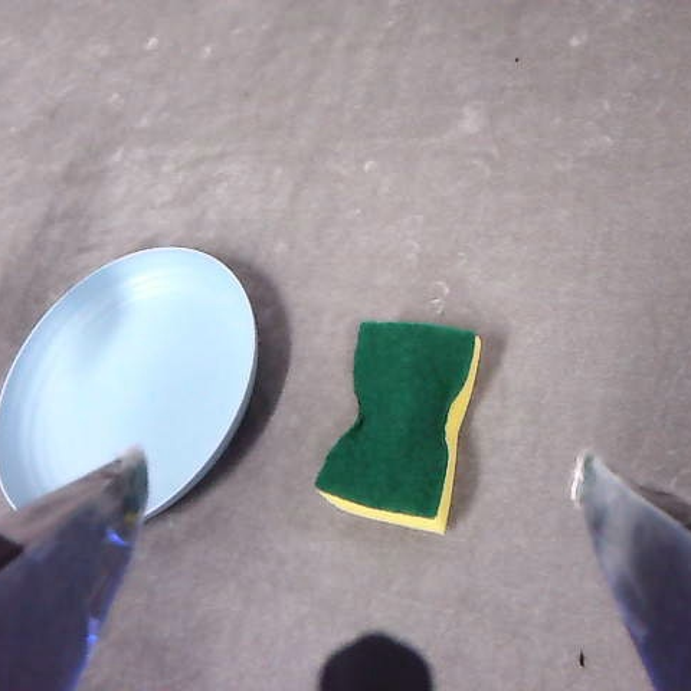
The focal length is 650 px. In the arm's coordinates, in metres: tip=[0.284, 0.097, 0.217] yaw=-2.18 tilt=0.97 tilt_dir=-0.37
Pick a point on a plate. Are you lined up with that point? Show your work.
Plate: at (123, 375)
Going straight down, the gripper lands at: (510, 628)
Error right in the image: about -0.243 m
Error up in the image: about 0.170 m
Image right, in the arm's axes = (cos(yaw), sin(yaw)) = (cos(-2.18), sin(-2.18)) = (-0.572, -0.820)
Image up, in the arm's axes = (-sin(yaw), cos(yaw)) = (0.820, -0.572)
Move = error right * image right + error up * image up = -0.243 * (-0.572, -0.820) + 0.170 * (0.820, -0.572) = (0.278, 0.102) m
New position = tip + move = (0.284, 0.097) + (0.278, 0.102) = (0.562, 0.199) m
Length of the move = sqrt(0.278^2 + 0.102^2) = 0.296 m
Lined up (within 0.02 m)? 0.296 >= 0.02, so no
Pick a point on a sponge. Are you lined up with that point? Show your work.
Sponge: at (400, 423)
Going straight down, the gripper lands at: (510, 628)
Error right in the image: about -0.039 m
Error up in the image: about 0.090 m
Image right, in the arm's axes = (cos(yaw), sin(yaw)) = (cos(-2.18), sin(-2.18)) = (-0.572, -0.820)
Image up, in the arm's axes = (-sin(yaw), cos(yaw)) = (0.820, -0.572)
Move = error right * image right + error up * image up = -0.039 * (-0.572, -0.820) + 0.090 * (0.820, -0.572) = (0.096, -0.019) m
New position = tip + move = (0.284, 0.097) + (0.096, -0.019) = (0.380, 0.078) m
Length of the move = sqrt(0.096^2 + (-0.019)^2) = 0.098 m
Lined up (within 0.02 m)? 0.098 >= 0.02, so no
